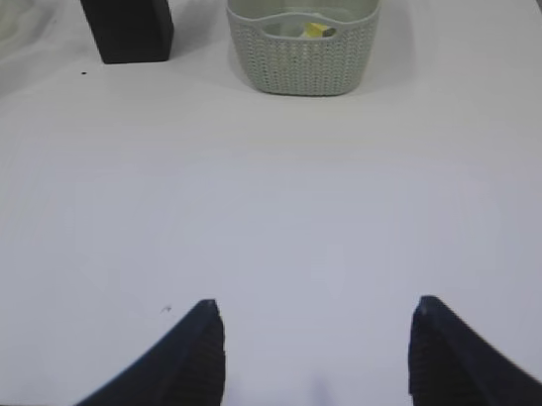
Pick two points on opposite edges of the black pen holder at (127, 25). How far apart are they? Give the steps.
True size ≈ 9.0 cm
Edge pixels: (90, 27), (173, 27)
Apparent size = 173 − 90 = 83 px
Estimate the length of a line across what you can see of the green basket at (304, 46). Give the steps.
True size ≈ 14.0 cm
Edge pixels: (233, 44), (373, 44)
Apparent size = 373 − 233 = 140 px
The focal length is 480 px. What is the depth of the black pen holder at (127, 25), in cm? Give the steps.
Depth = focal length × true size ÷ apparent size = 480 × 9.0 ÷ 83 = 52.0 cm
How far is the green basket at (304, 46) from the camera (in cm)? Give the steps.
Depth = focal length × true size ÷ apparent size = 480 × 14.0 ÷ 140 = 48.0 cm
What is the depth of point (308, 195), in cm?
43.6
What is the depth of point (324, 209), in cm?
42.7
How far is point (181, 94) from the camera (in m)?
0.526
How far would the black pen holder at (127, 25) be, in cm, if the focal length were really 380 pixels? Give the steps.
Depth = focal length × true size ÷ apparent size = 380 × 9.0 ÷ 83 = 41.2 cm
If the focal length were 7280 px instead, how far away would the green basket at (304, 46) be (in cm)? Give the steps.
Depth = focal length × true size ÷ apparent size = 7280 × 14.0 ÷ 140 = 728.0 cm
